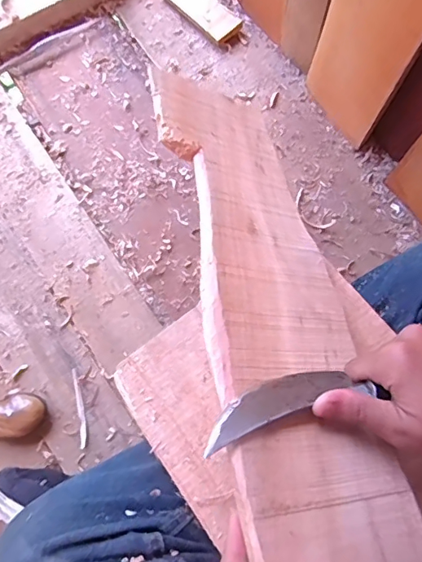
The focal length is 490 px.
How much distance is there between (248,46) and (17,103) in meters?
0.319

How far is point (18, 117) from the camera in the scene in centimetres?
65.0

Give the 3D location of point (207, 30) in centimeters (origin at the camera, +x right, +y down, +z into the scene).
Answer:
(-0.5, -34.1, 65.6)

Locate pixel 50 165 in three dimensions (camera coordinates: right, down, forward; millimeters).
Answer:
(-204, -147, 633)

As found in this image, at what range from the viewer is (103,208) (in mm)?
622

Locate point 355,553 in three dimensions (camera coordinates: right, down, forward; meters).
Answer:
(0.078, 0.145, 0.263)

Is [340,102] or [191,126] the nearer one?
[191,126]

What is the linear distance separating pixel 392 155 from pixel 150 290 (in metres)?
0.355

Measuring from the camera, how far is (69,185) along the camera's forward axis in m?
0.627

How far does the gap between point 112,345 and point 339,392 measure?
344mm

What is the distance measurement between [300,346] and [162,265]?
0.307 metres

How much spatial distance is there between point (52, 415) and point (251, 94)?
0.468m

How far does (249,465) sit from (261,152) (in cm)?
29.0

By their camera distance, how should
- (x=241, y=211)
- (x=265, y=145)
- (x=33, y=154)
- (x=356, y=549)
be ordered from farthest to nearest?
1. (x=33, y=154)
2. (x=265, y=145)
3. (x=241, y=211)
4. (x=356, y=549)

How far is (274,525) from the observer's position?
0.250 metres

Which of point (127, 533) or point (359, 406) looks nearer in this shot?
point (359, 406)

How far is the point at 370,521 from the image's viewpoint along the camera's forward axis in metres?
0.277

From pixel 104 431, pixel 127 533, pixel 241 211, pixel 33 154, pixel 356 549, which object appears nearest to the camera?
pixel 356 549

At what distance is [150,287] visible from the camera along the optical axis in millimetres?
600

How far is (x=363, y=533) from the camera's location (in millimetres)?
271

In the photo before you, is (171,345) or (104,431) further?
(104,431)

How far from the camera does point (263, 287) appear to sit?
0.346 metres

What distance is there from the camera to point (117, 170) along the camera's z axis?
0.632 metres
